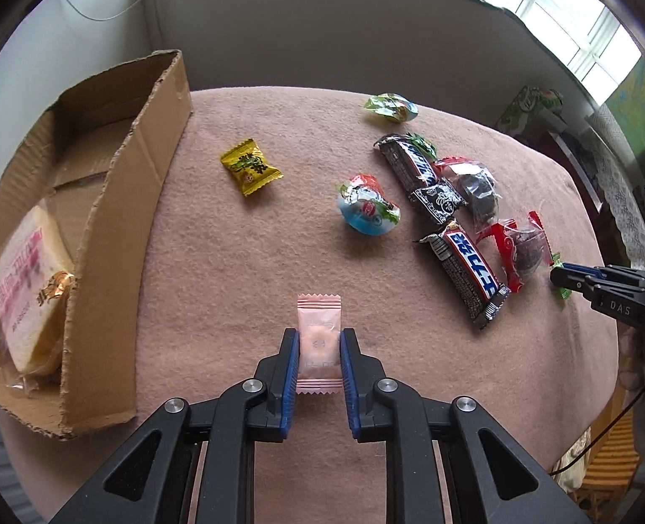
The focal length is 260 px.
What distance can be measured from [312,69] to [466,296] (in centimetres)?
66.5

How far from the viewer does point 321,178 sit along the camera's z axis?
0.174 metres

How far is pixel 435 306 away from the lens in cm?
15.4

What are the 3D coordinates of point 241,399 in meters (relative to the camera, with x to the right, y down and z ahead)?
(-0.025, 0.042, 0.069)

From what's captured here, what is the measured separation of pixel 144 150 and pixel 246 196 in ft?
0.237

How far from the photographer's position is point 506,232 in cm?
16.1

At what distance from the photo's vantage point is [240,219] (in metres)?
0.154

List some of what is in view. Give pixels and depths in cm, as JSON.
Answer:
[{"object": "small black-and-white packet", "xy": [440, 198], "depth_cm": 15.8}, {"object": "round blue-and-red jelly cup", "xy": [367, 209], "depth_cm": 15.0}, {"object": "tabletop", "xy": [224, 251], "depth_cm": 14.4}, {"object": "green-wrapped snack", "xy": [392, 108], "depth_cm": 19.9}, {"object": "pale pink candy sachet", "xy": [319, 343], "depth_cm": 11.7}, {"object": "open cardboard box", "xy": [127, 201], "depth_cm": 10.1}]

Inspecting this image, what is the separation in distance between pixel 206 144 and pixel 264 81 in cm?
55.8

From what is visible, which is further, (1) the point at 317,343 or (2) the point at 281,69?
(2) the point at 281,69

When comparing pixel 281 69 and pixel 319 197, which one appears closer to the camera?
pixel 319 197

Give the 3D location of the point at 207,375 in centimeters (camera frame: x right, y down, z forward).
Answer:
(-6.0, 5.9, 11.6)

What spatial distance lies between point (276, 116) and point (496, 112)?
895 millimetres

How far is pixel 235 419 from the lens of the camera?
0.199 feet

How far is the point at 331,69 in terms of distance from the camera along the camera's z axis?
0.543 metres

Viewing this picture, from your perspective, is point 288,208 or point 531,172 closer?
point 288,208

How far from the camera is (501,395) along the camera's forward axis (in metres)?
0.135

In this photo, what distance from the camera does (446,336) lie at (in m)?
0.147
